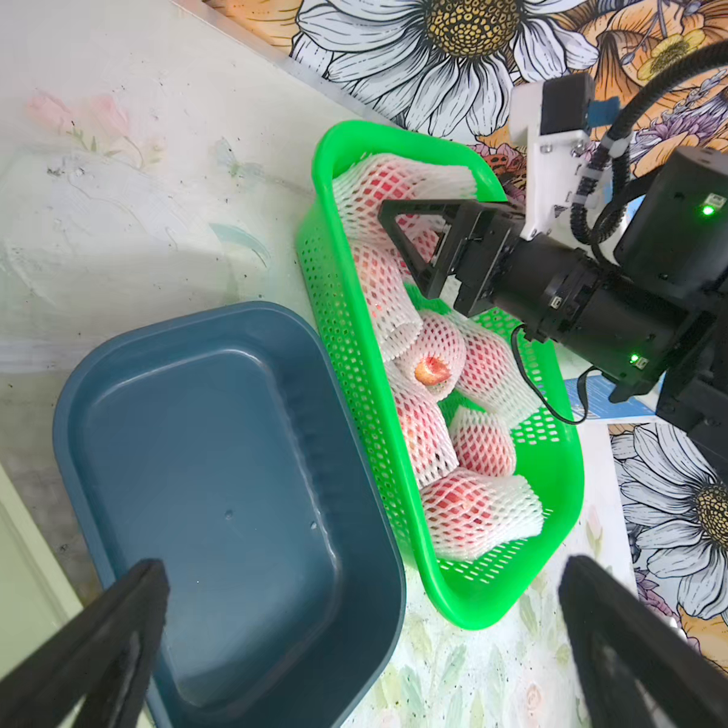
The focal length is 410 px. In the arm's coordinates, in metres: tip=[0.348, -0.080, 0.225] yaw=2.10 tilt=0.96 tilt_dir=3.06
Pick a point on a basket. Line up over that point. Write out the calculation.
Basket: pixel (472, 589)
Spot straight below the gripper: (151, 512)
Gap right in the picture ~ 0.210 m
Gap up in the picture ~ -0.058 m
Picture right, in the arm's axes = (cos(yaw), sin(yaw)) = (cos(2.10), sin(2.10)) = (-0.505, 0.863)
Picture up, in the arm's axes = (-sin(yaw), cos(yaw)) = (-0.863, -0.505)
Move = gap right * picture right + gap up * picture up = 0.210 * (-0.505, 0.863) + (-0.058) * (-0.863, -0.505) = (-0.056, 0.211) m
New position = tip + move = (0.348, -0.080) + (-0.056, 0.211) = (0.292, 0.131) m
Length of the move = sqrt((-0.056)**2 + 0.211**2) = 0.218 m
Lined up before the move (within 0.02 m)? 0.218 >= 0.02, so no
